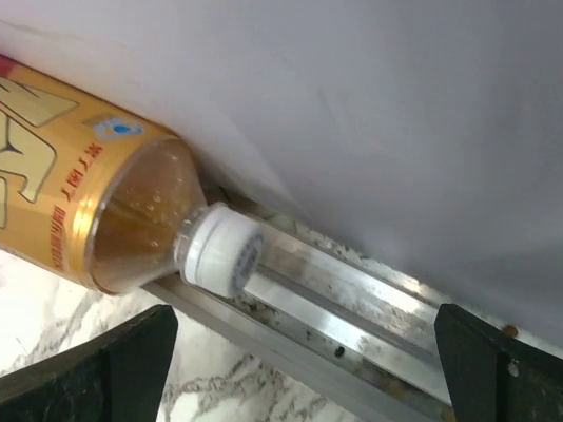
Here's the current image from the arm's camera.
Moving the yellow-orange bottle seen at <12, 155> the least distance sideways to touch a side border, which border, left or right, would it touch?

left

From the camera's view, which of the two is not the rightmost: the white cap seen at <229, 237> or the yellow-orange bottle seen at <12, 155>?

the yellow-orange bottle

